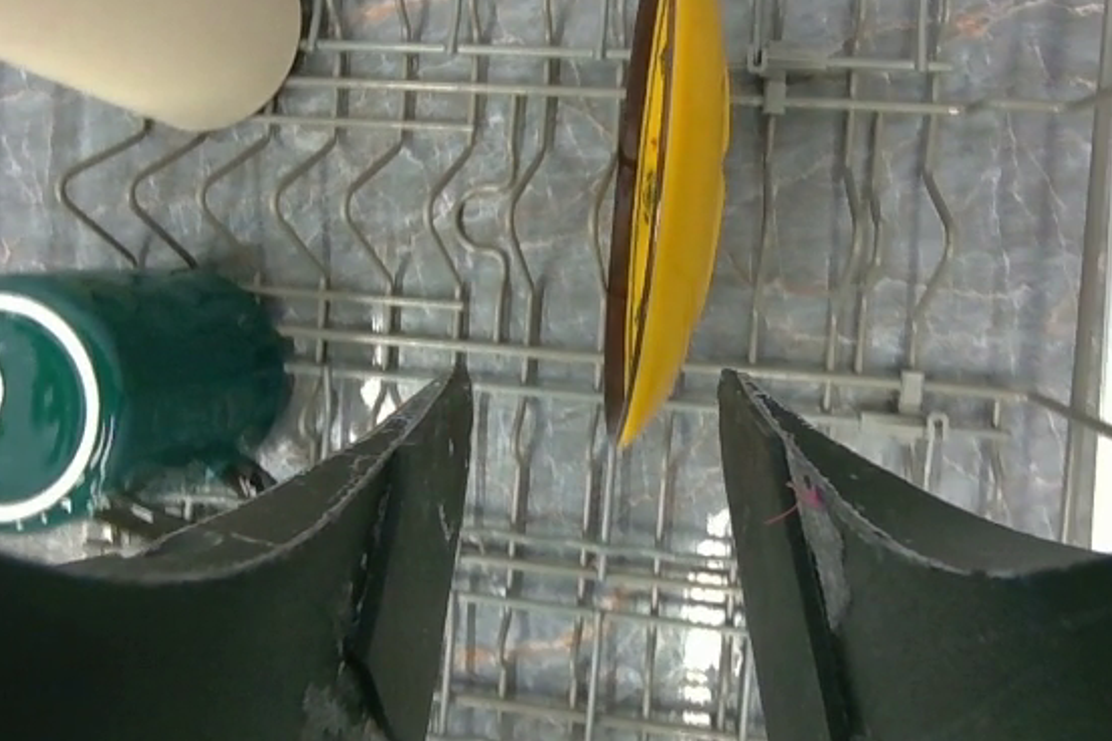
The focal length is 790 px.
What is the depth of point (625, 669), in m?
0.308
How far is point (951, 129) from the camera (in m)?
0.291
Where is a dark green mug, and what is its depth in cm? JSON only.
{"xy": [105, 377], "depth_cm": 23.5}
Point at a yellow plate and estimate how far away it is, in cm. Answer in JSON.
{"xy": [673, 139], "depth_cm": 16.4}
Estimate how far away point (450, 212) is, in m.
0.316
